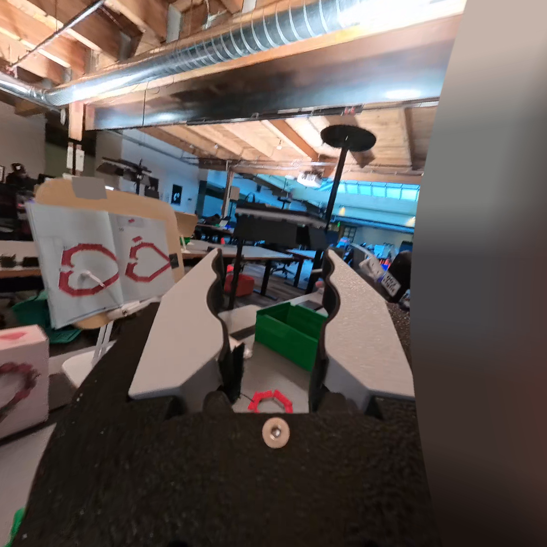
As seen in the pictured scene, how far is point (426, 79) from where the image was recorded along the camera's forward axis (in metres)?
1.750

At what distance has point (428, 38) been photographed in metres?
1.727

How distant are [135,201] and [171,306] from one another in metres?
0.489

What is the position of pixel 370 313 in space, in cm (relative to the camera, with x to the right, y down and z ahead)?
(3.6, 1.5, 8.6)

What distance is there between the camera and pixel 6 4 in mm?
3211

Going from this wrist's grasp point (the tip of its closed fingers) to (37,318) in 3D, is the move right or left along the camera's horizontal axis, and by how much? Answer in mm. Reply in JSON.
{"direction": "left", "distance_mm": 1689}

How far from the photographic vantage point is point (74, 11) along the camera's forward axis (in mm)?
2941

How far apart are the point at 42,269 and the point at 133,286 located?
14.9 cm

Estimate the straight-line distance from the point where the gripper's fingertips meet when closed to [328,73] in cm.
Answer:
276.0

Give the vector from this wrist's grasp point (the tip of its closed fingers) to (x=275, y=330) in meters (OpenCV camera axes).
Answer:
(0.006, 0.185, 0.532)

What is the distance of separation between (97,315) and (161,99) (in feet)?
14.805

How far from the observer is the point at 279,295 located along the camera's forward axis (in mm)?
4018

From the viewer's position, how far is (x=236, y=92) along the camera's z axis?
8.997 feet

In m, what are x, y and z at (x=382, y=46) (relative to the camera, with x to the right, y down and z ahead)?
(0.896, -1.874, 1.893)

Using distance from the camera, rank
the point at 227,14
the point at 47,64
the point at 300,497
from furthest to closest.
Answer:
the point at 47,64
the point at 227,14
the point at 300,497

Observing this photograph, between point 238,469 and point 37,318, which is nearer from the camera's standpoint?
point 238,469

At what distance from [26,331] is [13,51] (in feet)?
22.572

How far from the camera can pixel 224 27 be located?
2.031m

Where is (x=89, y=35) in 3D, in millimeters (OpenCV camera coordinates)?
(-2505, -3244, 3132)

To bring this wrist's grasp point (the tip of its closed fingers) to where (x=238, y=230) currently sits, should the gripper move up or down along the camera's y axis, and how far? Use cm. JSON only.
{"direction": "up", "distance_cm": 12.9}

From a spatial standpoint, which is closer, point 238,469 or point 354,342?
point 238,469

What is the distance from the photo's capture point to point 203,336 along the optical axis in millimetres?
76

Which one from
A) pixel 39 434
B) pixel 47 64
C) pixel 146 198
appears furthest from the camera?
pixel 47 64

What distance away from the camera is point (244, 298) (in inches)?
138.76

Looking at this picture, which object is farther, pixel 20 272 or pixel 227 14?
pixel 227 14

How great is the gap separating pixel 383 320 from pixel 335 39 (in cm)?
290.9

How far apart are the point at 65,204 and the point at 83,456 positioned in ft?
1.373
